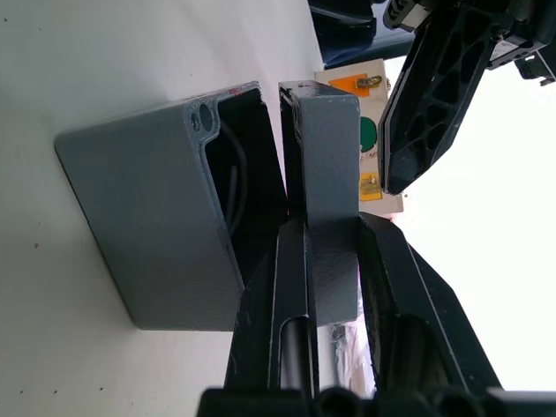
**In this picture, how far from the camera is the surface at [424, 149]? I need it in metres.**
approximately 0.134 metres

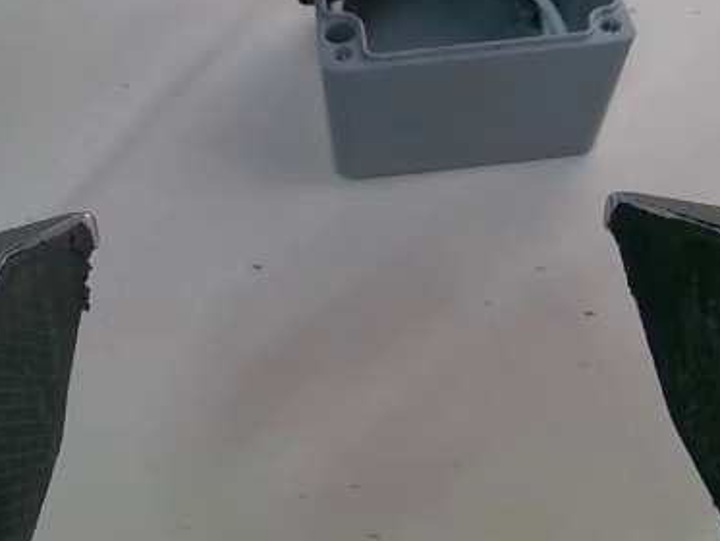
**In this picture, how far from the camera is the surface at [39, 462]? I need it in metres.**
approximately 0.080 metres

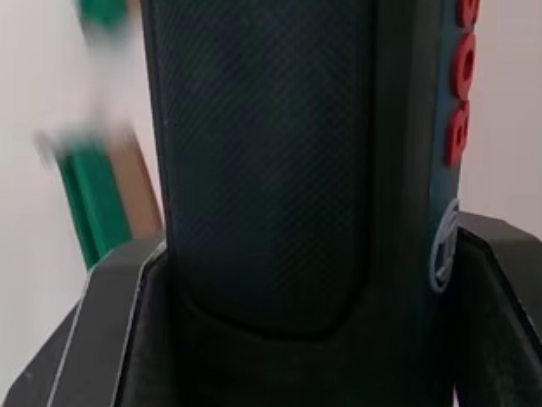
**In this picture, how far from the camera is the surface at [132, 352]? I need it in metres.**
approximately 0.067 metres

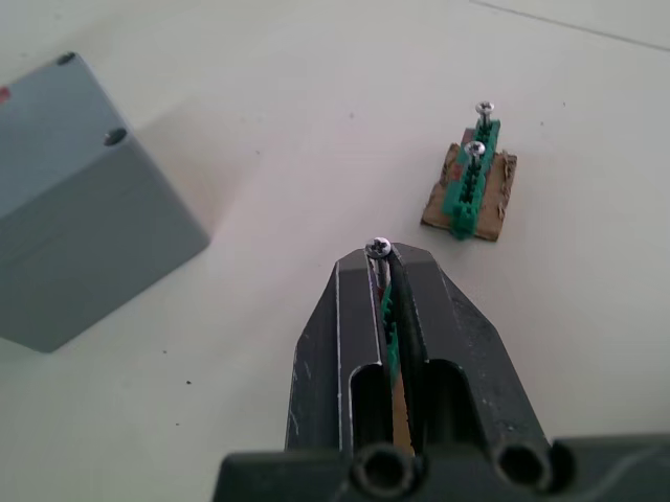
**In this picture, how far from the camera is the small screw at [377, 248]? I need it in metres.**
approximately 0.102 metres

